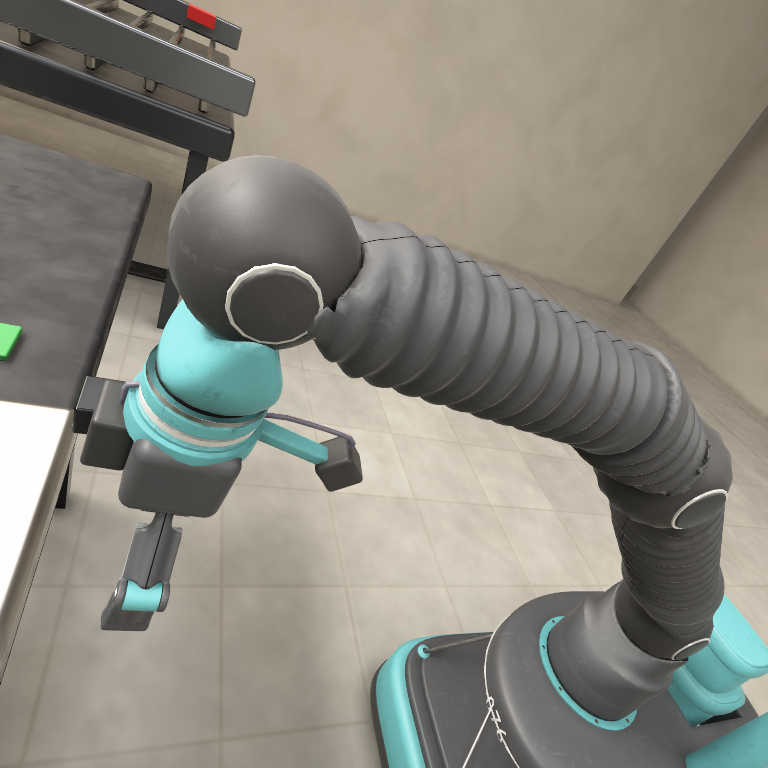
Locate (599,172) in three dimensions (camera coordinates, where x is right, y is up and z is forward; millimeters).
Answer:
(1720, 1689, 4023)

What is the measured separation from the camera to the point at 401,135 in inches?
137.38

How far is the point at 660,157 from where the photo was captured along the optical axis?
406.9cm

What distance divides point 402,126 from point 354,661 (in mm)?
3342

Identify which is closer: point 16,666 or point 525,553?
point 16,666

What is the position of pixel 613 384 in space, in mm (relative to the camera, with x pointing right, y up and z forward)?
(132, 0, 289)

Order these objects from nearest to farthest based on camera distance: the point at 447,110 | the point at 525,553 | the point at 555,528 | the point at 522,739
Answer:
the point at 522,739
the point at 525,553
the point at 555,528
the point at 447,110

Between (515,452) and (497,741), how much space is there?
125.3 centimetres

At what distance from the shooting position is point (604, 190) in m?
4.136

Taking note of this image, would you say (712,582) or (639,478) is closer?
(639,478)

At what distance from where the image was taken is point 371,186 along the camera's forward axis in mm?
3661

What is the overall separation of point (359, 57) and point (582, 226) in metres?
2.290

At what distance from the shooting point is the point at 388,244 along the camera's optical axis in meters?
0.221

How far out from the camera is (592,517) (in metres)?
1.923

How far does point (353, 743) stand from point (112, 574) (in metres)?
0.596

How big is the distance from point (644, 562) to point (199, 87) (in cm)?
147.1

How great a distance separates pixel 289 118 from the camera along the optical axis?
3.260 metres

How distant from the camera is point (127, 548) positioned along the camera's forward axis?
1.109 m

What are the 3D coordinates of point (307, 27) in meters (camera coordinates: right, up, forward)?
(-0.453, 2.109, 2.982)

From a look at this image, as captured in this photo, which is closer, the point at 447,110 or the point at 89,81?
the point at 89,81

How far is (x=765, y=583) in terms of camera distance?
204.9 cm

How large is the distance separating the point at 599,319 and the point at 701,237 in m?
1.402

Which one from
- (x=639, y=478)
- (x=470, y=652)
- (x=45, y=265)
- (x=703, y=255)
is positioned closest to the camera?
(x=639, y=478)
